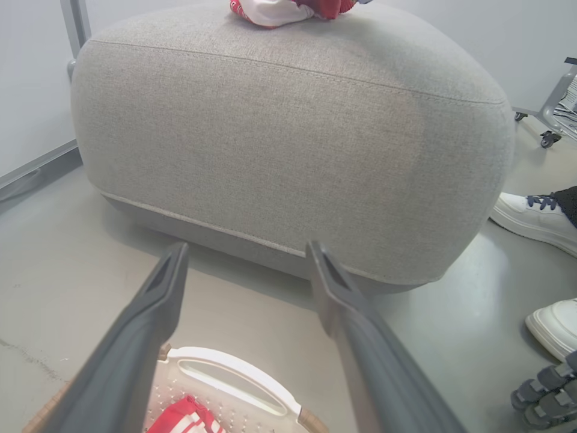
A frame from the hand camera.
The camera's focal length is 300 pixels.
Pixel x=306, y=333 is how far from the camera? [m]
roughly 0.436m

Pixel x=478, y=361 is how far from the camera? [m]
roughly 0.447m

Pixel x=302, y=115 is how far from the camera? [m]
roughly 0.295m

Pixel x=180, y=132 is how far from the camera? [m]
roughly 0.329m

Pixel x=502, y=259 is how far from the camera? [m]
roughly 0.640m

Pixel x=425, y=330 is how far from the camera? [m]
roughly 0.474m

